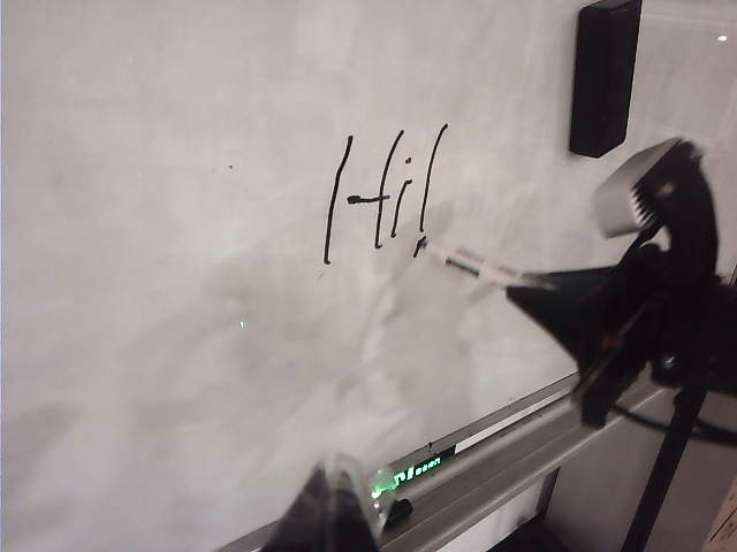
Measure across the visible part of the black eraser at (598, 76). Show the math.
Actual size ≈ 4.8 cm
Edge pixels: (574, 74), (632, 80)
Apparent size = sqrt((632 - 574)^2 + (80 - 74)^2) = 58 px
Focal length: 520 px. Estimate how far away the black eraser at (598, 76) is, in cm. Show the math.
Distance = focal length * actual size / apparent size = 520 * 4.8 / 58 = 43.0 cm
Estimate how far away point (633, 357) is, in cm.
27.1
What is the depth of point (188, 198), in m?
0.272
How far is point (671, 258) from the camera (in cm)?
26.6
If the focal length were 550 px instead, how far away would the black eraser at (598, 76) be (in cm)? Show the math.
Distance = focal length * actual size / apparent size = 550 * 4.8 / 58 = 45.5 cm
